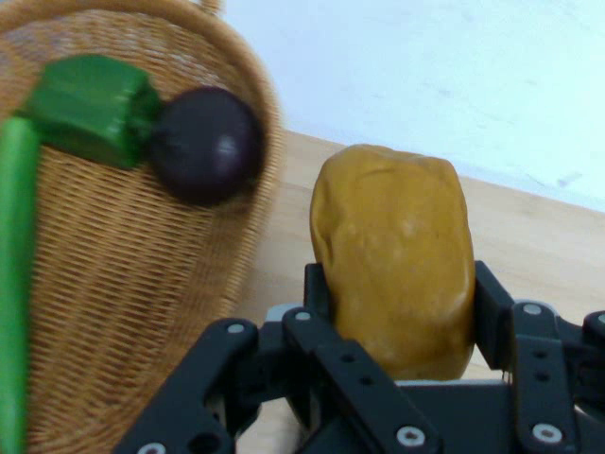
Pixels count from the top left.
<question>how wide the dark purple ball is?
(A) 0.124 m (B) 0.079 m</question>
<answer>B</answer>
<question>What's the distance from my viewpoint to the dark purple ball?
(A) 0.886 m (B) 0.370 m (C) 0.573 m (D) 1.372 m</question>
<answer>B</answer>
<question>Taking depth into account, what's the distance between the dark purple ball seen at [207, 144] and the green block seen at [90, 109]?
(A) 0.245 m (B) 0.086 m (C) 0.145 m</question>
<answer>B</answer>
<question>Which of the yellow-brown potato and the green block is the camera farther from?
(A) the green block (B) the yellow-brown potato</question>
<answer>A</answer>
